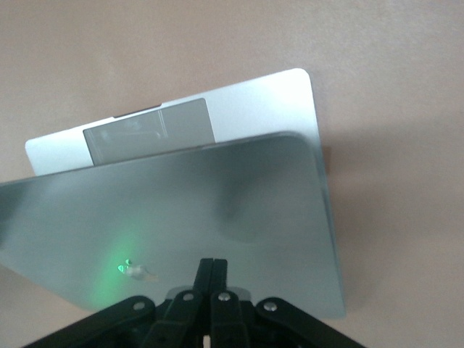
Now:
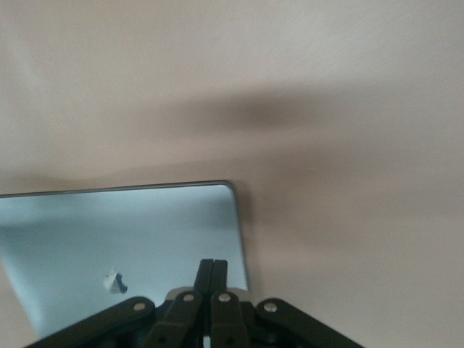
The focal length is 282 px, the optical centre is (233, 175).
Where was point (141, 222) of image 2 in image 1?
[197, 141]
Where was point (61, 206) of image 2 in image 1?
[108, 135]
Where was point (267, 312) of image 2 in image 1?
on the gripper
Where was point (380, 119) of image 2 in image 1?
out of view
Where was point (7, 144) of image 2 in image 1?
[55, 73]
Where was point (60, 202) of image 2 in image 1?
[107, 130]
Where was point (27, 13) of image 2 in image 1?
out of view
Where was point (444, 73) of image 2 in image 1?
out of view
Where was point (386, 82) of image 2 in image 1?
out of view
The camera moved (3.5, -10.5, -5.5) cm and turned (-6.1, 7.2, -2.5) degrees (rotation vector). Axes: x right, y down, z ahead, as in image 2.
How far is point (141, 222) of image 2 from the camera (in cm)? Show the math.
Same point in image 1: (197, 141)
Lens distortion: small
Corrected for the turn = (197, 141) rotated by (6.1, -7.2, 2.5) degrees = (161, 106)
Disparity in y = 106 - 222 = -116 px
Pixels from centre = 106 - 175 = -69 px
Depth = (focal length · move down - pixels from centre · move ahead) / disparity = (282 · (-10.5) - (-69) · (-5.5)) / (-116) = (-2961 - 379.5) / (-116) = -3340.5 / (-116) = 28.8 cm
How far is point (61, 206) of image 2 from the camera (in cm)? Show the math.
Same point in image 1: (108, 135)
Lens distortion: small
Corrected for the turn = (108, 135) rotated by (6.1, -7.2, 2.5) degrees = (62, 93)
Disparity in y = 93 - 206 = -113 px
Pixels from centre = 93 - 175 = -82 px
Depth = (focal length · move down - pixels from centre · move ahead) / disparity = (282 · (-10.5) - (-82) · (-5.5)) / (-113) = (-2961 - 451) / (-113) = -3412 / (-113) = 30.2 cm
